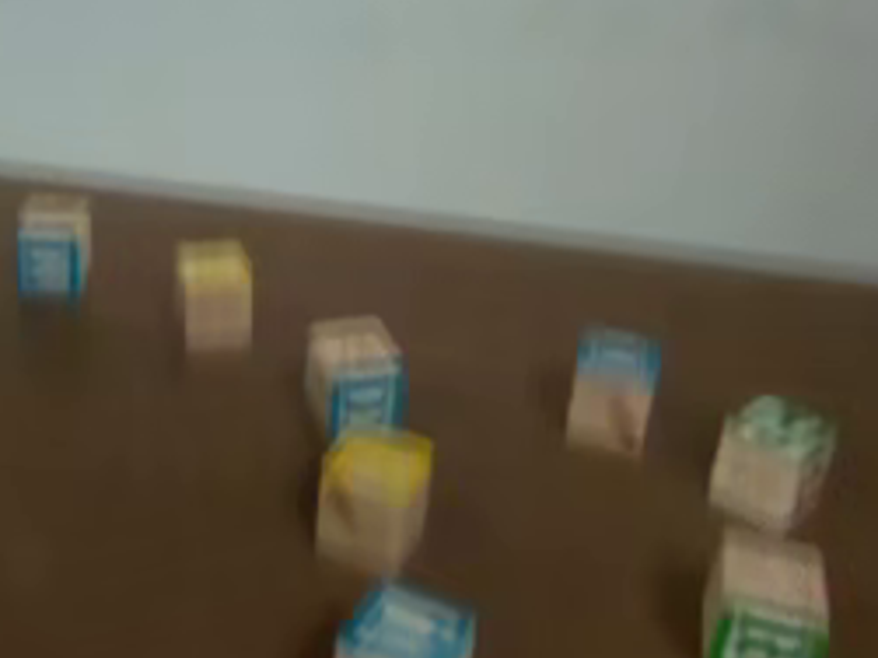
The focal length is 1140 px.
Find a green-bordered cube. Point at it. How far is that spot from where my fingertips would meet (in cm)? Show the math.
Where the fingertips would meet: pixel (285, 654), depth ≈ 9.5 cm
Green-bordered cube: pixel (767, 575), depth ≈ 34.9 cm
Forward = object depth − fingertip depth = 34.9 − 9.5 = 25.4 cm
Right of the fingertips ≈ 14.9 cm
Down from the fingertips ≈ 7.0 cm
Total distance = √(forward² + right² + down²) = √(25.4² + 14.9² + 7.0²) = 30.3 cm
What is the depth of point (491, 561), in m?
0.390
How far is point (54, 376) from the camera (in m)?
0.478
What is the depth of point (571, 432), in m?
0.460
